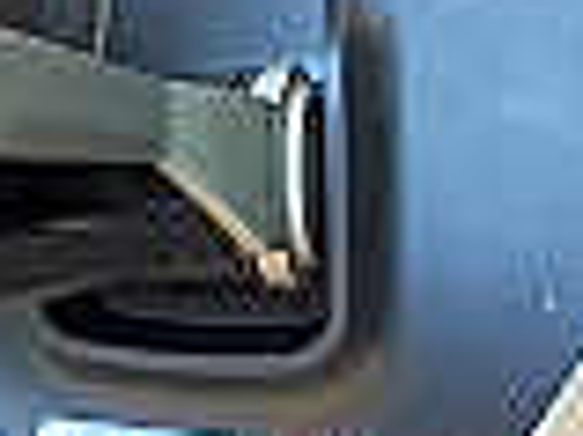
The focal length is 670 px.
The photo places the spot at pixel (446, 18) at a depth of 37.9cm.
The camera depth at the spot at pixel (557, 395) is 35.8cm.
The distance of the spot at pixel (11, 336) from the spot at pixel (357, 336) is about 23.3cm.
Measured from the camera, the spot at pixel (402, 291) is 37.4cm away.
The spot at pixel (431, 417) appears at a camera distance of 37.0cm.
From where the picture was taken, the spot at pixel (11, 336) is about 43.7cm away.
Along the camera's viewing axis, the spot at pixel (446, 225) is 37.0cm out.
